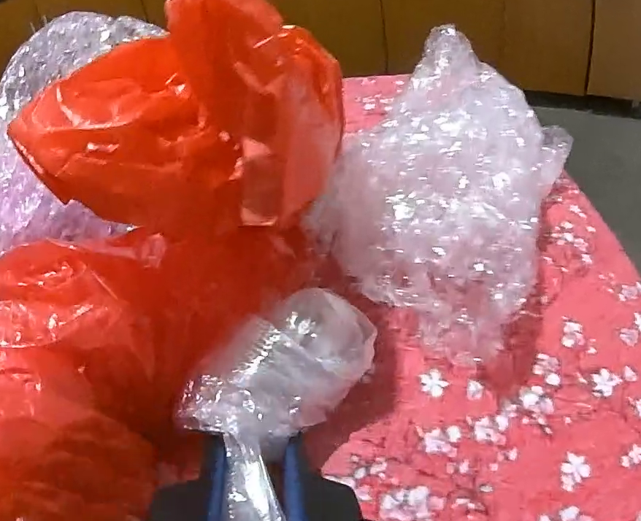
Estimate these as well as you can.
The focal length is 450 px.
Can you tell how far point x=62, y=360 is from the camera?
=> 9.0 cm
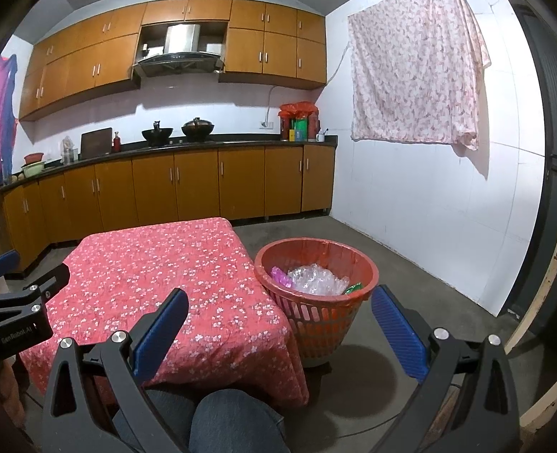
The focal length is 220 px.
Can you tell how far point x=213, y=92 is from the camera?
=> 197.2 cm
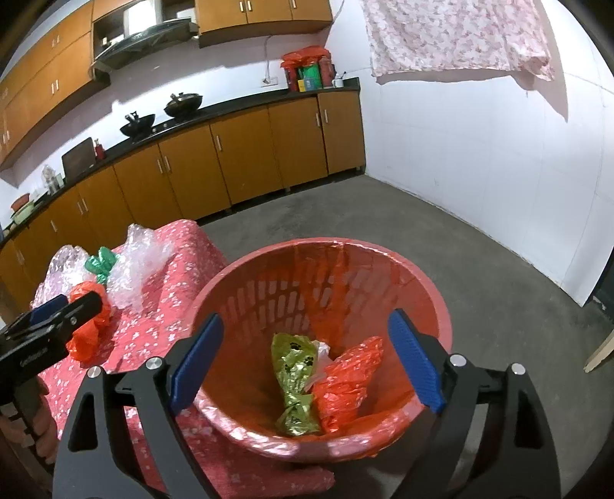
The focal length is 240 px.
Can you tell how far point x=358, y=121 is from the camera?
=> 168.8 cm
